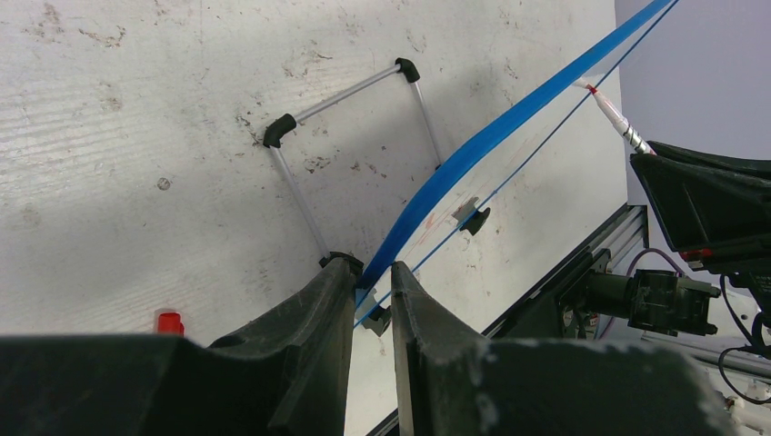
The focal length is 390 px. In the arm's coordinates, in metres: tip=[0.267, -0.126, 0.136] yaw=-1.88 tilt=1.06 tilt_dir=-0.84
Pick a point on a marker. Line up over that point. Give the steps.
Marker: at (616, 118)
Spot straight below the gripper: (236, 243)
Error right in the image ≈ 0.239 m
Error up in the image ≈ 0.094 m
Image right, in the arm's axes = (cos(yaw), sin(yaw)) = (cos(-1.88), sin(-1.88)) = (-0.304, -0.953)
Image up, in the arm's axes = (-sin(yaw), cos(yaw)) = (0.953, -0.304)
Move = error right × image right + error up × image up = 0.239 × (-0.304, -0.953) + 0.094 × (0.953, -0.304) = (0.017, -0.256) m
Goal = tip + move = (0.267, -0.126) + (0.017, -0.256) = (0.284, -0.382) m
Distance to move = √(0.017² + (-0.256)²) = 0.257 m
Lined up already (within 0.02 m)? 0.257 ≥ 0.02, so no
